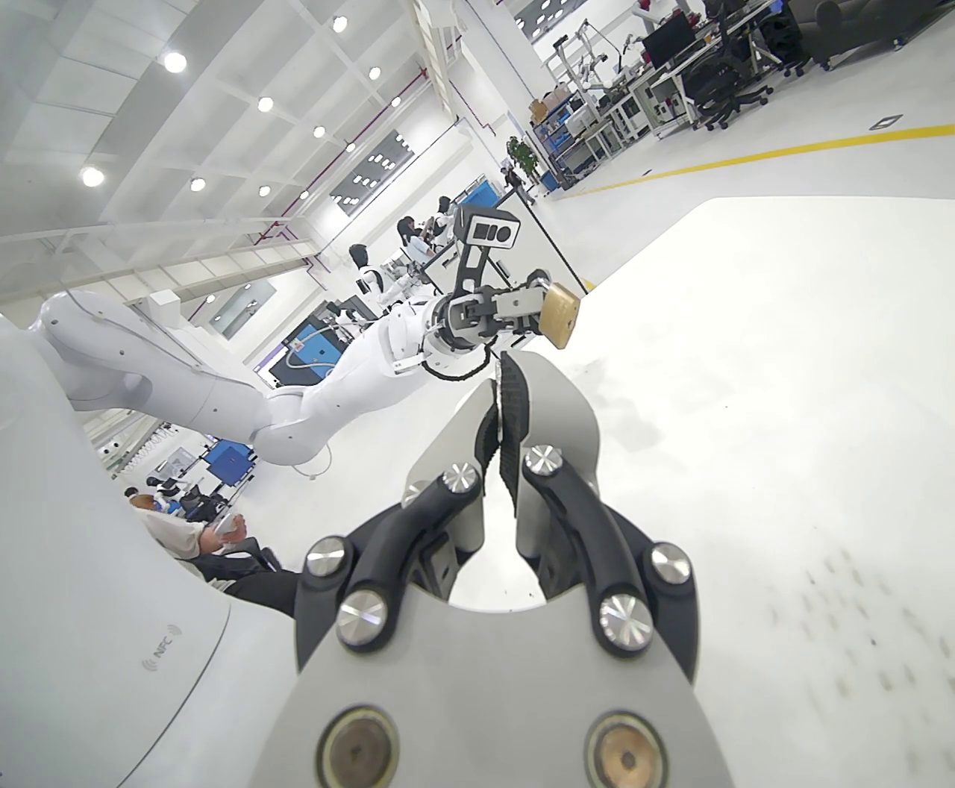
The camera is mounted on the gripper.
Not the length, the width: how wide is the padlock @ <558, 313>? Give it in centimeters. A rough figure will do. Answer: 3 cm wide.
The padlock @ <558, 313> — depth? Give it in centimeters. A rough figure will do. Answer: Depth: 31 cm.
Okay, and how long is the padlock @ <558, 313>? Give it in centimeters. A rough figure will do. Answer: I'd put the padlock @ <558, 313> at 5 cm.
